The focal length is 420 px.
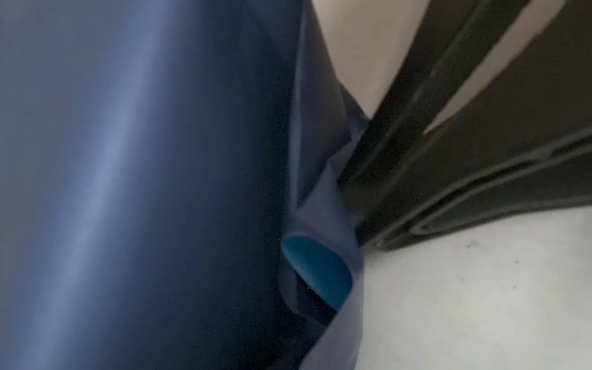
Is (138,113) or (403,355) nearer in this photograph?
(138,113)

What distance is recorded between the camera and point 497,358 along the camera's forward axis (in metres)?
0.101

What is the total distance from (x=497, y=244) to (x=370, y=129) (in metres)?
0.049

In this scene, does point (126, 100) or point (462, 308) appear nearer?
point (126, 100)

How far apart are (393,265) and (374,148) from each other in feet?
0.147

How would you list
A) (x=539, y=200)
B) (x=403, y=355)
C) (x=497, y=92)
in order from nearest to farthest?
(x=497, y=92)
(x=539, y=200)
(x=403, y=355)

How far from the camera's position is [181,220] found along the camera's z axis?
80 mm

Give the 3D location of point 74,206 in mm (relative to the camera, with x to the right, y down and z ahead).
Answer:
(-36, 4, 71)

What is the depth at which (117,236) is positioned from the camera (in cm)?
7.2

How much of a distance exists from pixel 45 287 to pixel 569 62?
84mm

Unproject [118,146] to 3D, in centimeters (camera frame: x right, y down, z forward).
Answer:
(-3.0, -0.6, 7.4)

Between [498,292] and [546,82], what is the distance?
63mm

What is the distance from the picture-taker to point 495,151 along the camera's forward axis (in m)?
0.067

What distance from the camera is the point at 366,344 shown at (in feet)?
0.388

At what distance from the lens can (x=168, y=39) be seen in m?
0.078

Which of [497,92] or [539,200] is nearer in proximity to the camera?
[497,92]

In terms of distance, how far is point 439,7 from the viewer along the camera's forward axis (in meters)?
0.078

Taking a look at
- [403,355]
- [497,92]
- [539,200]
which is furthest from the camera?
[403,355]

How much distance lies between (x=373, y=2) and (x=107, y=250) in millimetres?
126

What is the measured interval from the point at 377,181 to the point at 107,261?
0.056 metres

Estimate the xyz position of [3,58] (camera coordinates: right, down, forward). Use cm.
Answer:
(-6.3, -2.5, 9.8)

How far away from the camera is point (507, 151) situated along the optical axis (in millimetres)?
65

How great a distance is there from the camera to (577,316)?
95 mm
